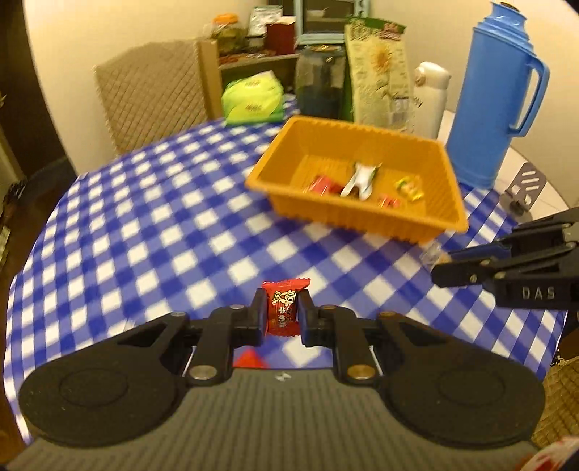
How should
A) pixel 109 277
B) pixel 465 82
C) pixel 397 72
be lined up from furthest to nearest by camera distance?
pixel 397 72, pixel 465 82, pixel 109 277

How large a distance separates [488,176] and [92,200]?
74.9 centimetres

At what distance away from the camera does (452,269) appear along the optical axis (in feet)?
0.54

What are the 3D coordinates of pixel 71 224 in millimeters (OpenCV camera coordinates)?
(-375, -9, 374)

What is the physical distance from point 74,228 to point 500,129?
0.75 m

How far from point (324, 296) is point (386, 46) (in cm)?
52.8

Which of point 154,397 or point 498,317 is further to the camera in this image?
point 498,317

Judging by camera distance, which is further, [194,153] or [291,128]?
[194,153]

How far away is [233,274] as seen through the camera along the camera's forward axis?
30.6 centimetres

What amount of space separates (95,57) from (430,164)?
4.335 ft

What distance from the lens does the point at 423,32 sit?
0.85 m

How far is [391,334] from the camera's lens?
7.5 centimetres

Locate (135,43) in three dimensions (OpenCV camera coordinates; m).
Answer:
(-0.655, -0.826, 0.859)

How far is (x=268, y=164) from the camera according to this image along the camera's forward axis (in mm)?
353

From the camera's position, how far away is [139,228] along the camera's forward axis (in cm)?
36.2

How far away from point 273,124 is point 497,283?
545mm

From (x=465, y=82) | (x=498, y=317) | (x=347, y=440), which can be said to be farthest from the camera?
(x=465, y=82)

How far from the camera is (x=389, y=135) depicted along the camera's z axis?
0.41 metres

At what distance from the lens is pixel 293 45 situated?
96.2 cm

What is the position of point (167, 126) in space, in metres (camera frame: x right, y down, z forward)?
(-0.480, -0.426, 1.003)

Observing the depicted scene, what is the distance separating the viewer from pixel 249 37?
976 mm

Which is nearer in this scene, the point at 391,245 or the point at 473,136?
the point at 391,245

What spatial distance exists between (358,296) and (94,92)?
1.32 metres
